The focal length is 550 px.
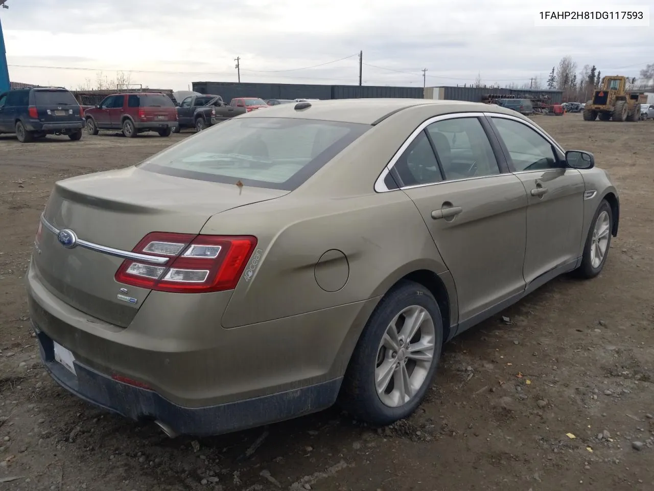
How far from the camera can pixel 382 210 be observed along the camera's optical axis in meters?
2.59

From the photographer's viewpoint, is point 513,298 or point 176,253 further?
point 513,298

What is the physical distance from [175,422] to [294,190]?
42.1 inches

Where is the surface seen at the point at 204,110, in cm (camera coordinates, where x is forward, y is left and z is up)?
(2189, 486, 533)

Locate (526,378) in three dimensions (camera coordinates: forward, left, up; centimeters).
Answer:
(331, -120, -80)

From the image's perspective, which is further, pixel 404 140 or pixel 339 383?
pixel 404 140

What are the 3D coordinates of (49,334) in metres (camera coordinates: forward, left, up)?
(2.46, 1.23, -0.40)

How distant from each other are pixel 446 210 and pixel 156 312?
161 cm

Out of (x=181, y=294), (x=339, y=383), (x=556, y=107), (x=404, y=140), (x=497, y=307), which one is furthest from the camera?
(x=556, y=107)

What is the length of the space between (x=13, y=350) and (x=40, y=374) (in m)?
0.44

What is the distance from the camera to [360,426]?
279 cm

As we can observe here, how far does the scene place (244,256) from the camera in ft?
6.82

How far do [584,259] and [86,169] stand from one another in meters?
10.1

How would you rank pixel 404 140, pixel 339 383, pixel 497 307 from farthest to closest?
pixel 497 307
pixel 404 140
pixel 339 383

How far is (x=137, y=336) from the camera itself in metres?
2.08

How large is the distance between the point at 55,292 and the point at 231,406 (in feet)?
3.20

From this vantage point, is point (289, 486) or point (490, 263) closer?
point (289, 486)

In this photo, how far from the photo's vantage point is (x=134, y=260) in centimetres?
211

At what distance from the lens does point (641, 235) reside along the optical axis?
6652mm

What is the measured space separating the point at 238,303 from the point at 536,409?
185 centimetres

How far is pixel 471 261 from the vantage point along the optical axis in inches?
124

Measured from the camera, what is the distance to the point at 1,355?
11.3 feet

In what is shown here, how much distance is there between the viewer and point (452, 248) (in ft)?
9.73
